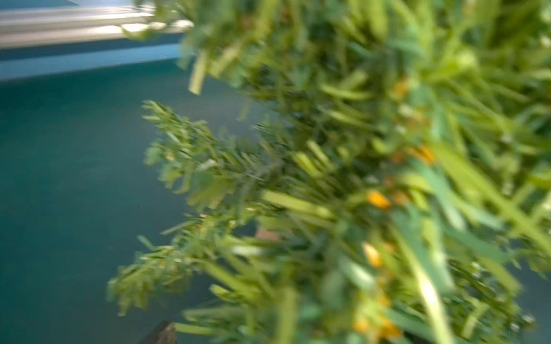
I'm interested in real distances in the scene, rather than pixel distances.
Please compute the straight-line distance between pixel <38, 308> and pixel <7, 314>. 2.6 centimeters
Pixel <116, 63> vs pixel <38, 308>, which is nearer the lens? pixel <38, 308>
Report the depth value at pixel <34, 110>. 37.1 centimeters
From where this photo was taken, how far away is pixel <36, 79>? 40.0 centimeters
50 centimeters: is pixel <66, 319> farther than that from the camera? True or false? false
